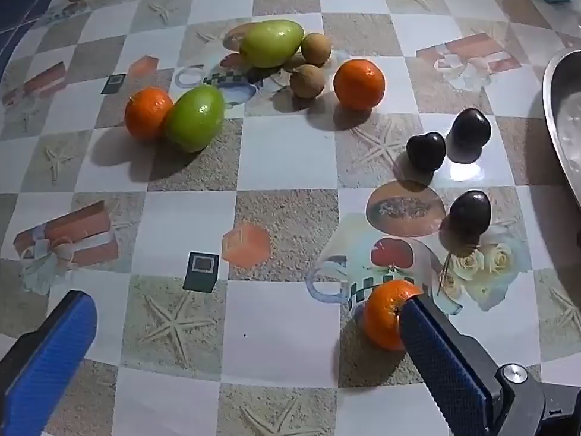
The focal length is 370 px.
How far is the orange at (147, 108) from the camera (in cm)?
27.6
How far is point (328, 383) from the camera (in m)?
0.18
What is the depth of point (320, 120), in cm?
26.3
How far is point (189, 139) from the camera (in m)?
0.25
